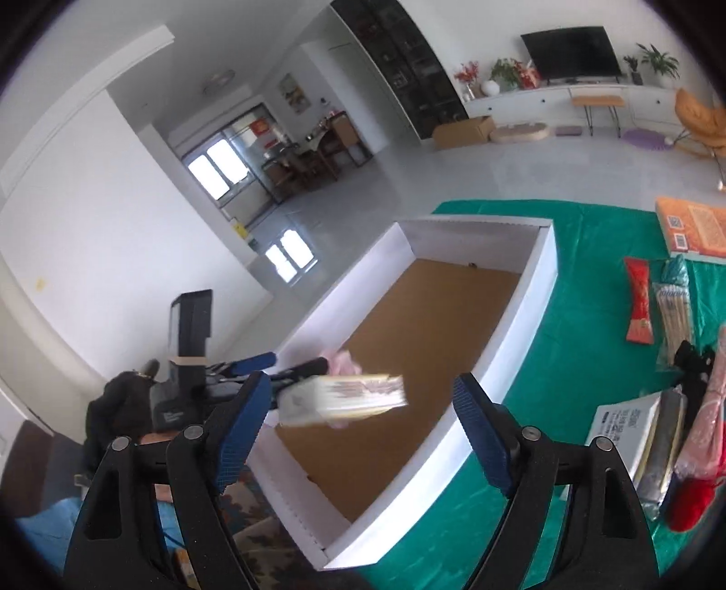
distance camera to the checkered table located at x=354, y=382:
not visible
distance from camera to the point at x=241, y=178:
4.57 m
farther of the point at x=453, y=425 and the green tablecloth located at x=590, y=253:
the green tablecloth located at x=590, y=253
